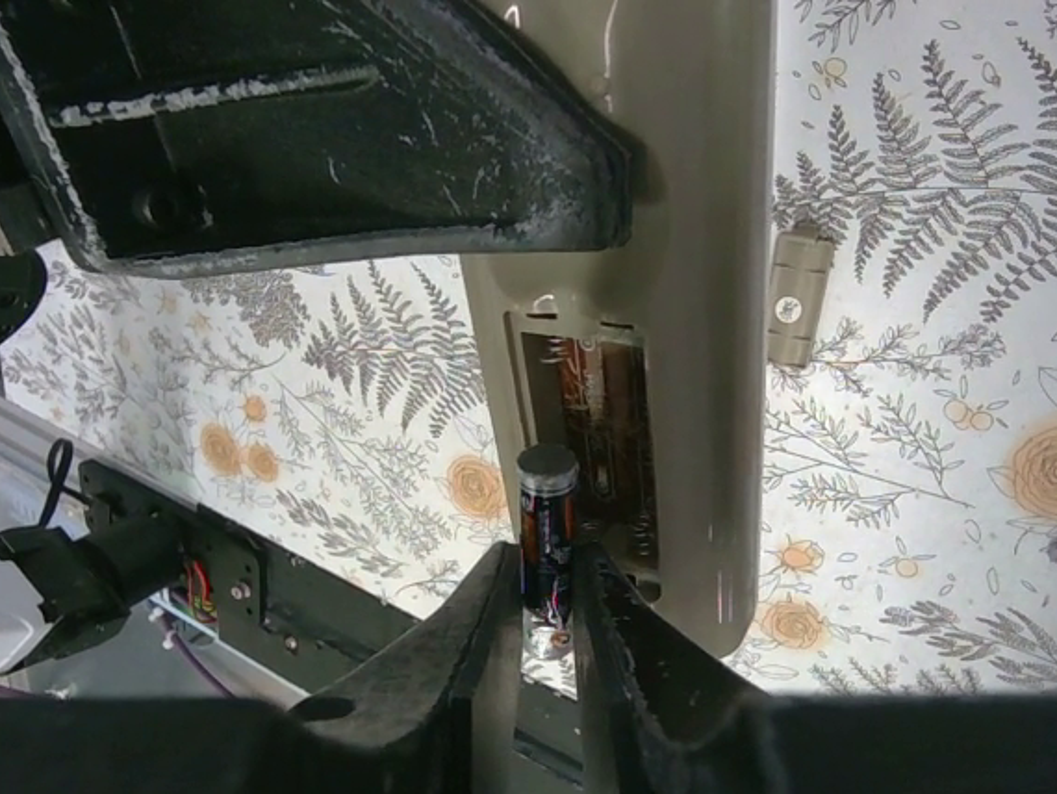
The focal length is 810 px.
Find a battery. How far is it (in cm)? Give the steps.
Position in the image: (546, 505)
Edge pixels: (547, 444), (547, 622)
Size in the image = 622 - 444 = 178 px
Real size ≈ 3.2 cm
Distance from the camera = focal length * real size / size in the image = 810 * 3.2 / 178 = 14.6 cm
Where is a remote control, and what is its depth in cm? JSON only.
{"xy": [713, 371], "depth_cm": 11.6}
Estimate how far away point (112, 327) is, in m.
0.58
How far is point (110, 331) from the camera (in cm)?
57.7
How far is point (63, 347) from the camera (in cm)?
61.4
